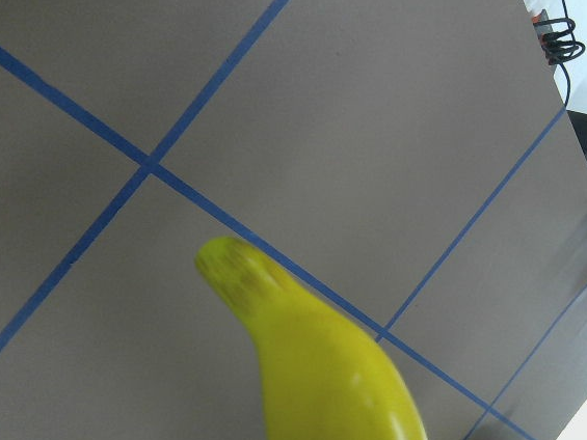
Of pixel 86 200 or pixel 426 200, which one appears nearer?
pixel 86 200

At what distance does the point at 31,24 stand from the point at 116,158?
0.356 feet

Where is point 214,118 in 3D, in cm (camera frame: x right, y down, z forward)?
(-6.8, -8.7, 41.6)

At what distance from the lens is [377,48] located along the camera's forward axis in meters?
0.469

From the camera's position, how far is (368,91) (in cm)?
48.3

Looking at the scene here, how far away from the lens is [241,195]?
45.8 centimetres

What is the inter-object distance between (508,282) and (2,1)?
0.729m

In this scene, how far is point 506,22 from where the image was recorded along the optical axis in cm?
53.9

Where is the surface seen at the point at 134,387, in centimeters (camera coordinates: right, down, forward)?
(-15.6, 16.5, 48.1)

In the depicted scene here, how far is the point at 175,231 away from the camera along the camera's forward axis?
1.437 feet

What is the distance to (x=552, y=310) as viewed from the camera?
2.836ft

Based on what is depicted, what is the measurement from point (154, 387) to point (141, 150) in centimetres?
24.6

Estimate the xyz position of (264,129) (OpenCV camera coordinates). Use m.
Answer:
(-0.027, -0.083, 0.442)

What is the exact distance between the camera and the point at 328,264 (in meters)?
0.548

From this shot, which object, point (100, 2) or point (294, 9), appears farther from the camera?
point (294, 9)

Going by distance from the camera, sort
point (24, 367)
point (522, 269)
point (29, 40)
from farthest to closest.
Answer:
point (522, 269), point (24, 367), point (29, 40)

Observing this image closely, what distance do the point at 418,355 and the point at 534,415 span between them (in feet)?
1.625

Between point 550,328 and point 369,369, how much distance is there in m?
0.841

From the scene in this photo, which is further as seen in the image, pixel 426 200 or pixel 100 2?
pixel 426 200

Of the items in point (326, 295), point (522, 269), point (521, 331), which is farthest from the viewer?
point (521, 331)

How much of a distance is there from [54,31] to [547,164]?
635 mm

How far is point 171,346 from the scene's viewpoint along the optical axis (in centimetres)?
48.4

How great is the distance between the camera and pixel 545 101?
2.057 ft
